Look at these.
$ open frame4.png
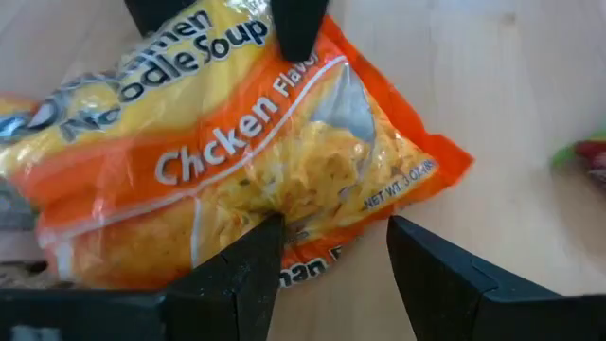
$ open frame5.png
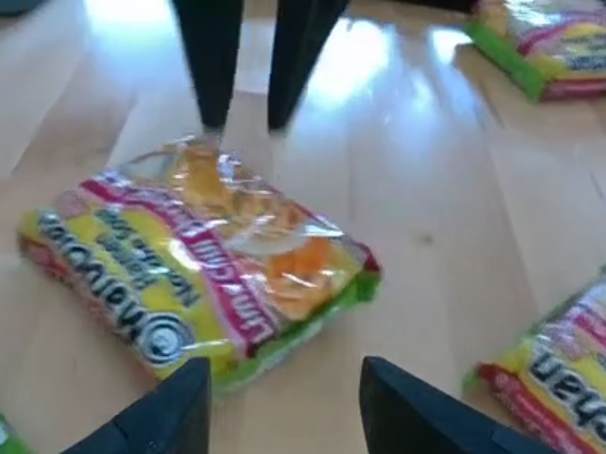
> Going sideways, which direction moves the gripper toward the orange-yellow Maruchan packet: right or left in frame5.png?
right
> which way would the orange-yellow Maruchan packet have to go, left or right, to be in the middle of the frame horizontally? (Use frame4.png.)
right
